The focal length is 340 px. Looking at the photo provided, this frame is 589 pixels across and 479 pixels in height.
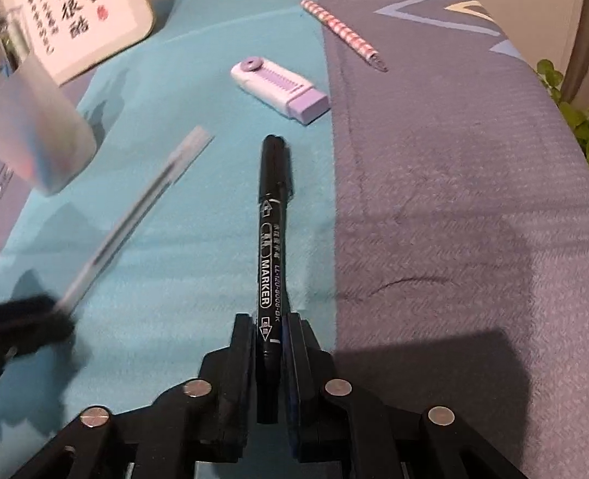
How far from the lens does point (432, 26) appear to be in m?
0.212

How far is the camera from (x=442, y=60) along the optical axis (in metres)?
0.189

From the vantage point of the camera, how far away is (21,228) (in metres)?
0.199

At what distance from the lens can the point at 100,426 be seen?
5.8cm

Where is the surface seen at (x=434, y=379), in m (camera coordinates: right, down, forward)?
(0.051, 0.050, 0.106)

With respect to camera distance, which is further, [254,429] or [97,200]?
[97,200]

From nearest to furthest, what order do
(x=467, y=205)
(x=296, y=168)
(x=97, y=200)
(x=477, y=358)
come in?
(x=477, y=358) < (x=467, y=205) < (x=296, y=168) < (x=97, y=200)

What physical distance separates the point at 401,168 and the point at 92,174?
0.204 meters

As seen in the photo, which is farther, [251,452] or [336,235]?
[336,235]

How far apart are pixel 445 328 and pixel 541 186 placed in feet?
0.299

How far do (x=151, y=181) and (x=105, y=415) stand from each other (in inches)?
6.00

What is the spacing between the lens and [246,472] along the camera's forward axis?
0.337ft

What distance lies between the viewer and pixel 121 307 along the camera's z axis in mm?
147

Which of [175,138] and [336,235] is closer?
[336,235]

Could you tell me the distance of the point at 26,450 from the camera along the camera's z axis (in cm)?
11.3

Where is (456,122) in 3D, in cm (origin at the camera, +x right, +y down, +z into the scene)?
(9.1, -6.4, 16.2)

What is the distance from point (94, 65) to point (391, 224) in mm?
391

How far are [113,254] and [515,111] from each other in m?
0.246

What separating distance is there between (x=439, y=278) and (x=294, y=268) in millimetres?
60

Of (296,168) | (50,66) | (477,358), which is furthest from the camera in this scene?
(50,66)

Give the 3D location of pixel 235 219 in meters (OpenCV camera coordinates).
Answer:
(-0.028, -0.009, 0.159)

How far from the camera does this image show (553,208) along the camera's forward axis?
12.5cm

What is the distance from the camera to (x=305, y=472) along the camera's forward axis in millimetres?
100
